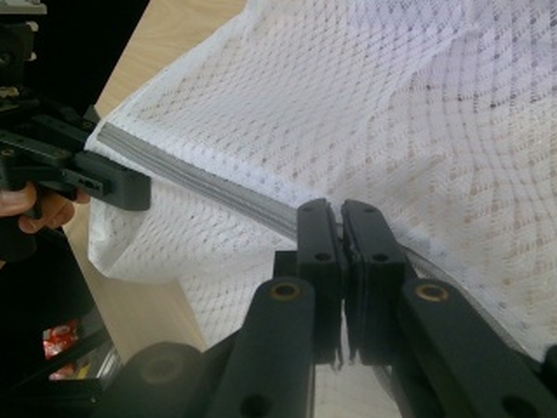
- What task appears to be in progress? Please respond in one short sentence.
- Two grippers appear to be handling the zip of a white mesh bag.
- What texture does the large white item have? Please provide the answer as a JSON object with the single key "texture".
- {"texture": "open mesh with a repeating pattern of small holes"}
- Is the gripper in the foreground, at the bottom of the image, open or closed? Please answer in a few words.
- Closed, or nearly so
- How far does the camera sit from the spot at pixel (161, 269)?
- The distance between the lens and the spot at pixel (161, 269) is 0.193 metres.
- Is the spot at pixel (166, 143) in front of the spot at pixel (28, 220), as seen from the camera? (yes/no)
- yes
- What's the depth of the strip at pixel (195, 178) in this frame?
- The range from the camera to the strip at pixel (195, 178) is 0.156 metres.
